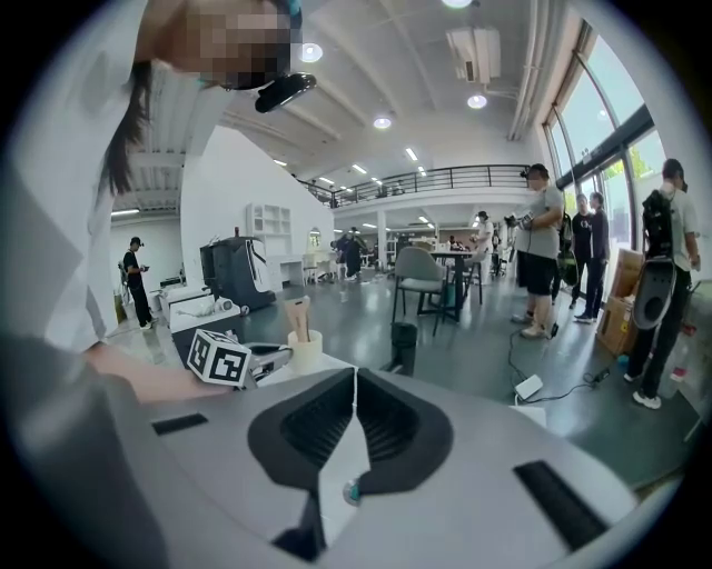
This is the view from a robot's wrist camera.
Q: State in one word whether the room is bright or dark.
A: Bright
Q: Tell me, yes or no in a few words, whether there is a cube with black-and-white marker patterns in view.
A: Yes, there is one.
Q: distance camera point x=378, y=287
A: 11.9 ft
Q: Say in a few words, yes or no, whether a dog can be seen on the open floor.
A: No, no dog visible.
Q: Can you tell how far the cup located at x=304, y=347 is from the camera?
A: 1.2 ft
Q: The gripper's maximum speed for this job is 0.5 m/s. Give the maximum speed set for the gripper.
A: The gripper's maximum speed is set to 0.5 m/s.
